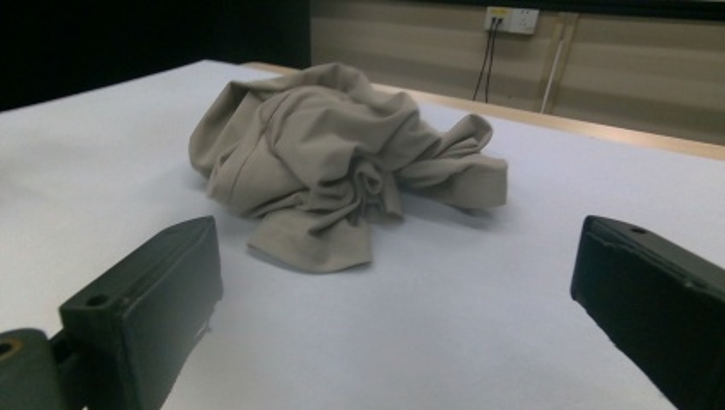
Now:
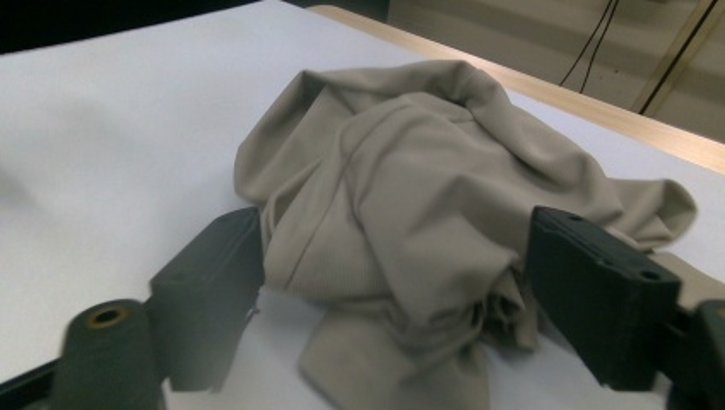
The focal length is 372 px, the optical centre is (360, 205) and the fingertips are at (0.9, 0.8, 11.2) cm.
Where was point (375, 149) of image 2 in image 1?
[281, 112]
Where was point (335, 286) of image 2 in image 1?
[263, 187]
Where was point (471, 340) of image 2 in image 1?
[355, 209]
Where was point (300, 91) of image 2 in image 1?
[230, 96]
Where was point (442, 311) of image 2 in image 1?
[325, 178]
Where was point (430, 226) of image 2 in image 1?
[315, 138]
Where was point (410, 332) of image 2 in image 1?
[310, 198]
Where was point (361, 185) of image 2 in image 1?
[274, 134]
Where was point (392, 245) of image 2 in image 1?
[293, 150]
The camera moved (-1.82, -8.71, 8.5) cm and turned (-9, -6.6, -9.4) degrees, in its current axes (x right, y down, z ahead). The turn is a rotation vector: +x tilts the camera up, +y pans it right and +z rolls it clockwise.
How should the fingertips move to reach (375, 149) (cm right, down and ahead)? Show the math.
Same point in image 1: (281, 112)
Lens distortion: small
With the camera's turn undone = (281, 112) rotated by (9, 6.6, 9.4) degrees = (343, 40)
Parallax in y = 40 - 149 = -109 px
Pixels from centre = 40 - 205 = -165 px
Depth = (focal length · move down - pixels from centre · move ahead) / parallax = (372 · (-8.71) - (-165) · 8.5) / (-109) = (-3240.12 - (-1402.5)) / (-109) = -1837.62 / (-109) = 16.9 cm
Right of the camera = (x - centre x) · depth / focal length = (375 - 360) · 16.9 / 372 = 0.7 cm
Down from the camera = (y - centre y) · depth / focal length = (149 - 205) · 16.9 / 372 = -2.5 cm
Offset = (right, down, depth) - fingertips = (0.7, -2.5, 16.9) - (0.9, 0.8, 11.2) = (-0.2, -3.3, 5.7) cm
Is that point where the fingertips would close? no
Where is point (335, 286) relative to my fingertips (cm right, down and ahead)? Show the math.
Same point in image 1: (263, 187)
Lens distortion: small
With the camera's turn undone = (263, 187) rotated by (9, 6.6, 9.4) degrees = (315, 116)
Parallax in y = 116 - 286 = -170 px
Pixels from centre = 116 - 205 = -89 px
Depth = (focal length · move down - pixels from centre · move ahead) / parallax = (372 · (-8.71) - (-89) · 8.5) / (-170) = (-3240.12 - (-756.5)) / (-170) = -2483.62 / (-170) = 14.6 cm
Right of the camera = (x - centre x) · depth / focal length = (335 - 360) · 14.6 / 372 = -1.0 cm
Down from the camera = (y - centre y) · depth / focal length = (286 - 205) · 14.6 / 372 = 3.2 cm
Offset = (right, down, depth) - fingertips = (-1.0, 3.2, 14.6) - (0.9, 0.8, 11.2) = (-1.9, 2.4, 3.4) cm
Is that point where the fingertips would close? no
